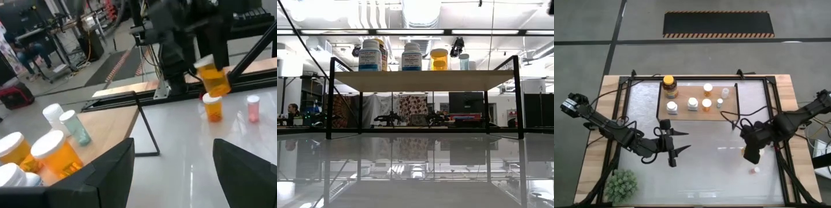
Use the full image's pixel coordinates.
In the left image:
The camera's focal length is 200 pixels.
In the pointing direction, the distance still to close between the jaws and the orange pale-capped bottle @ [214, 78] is 23.8 cm.
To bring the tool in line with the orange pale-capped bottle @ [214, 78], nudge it right.
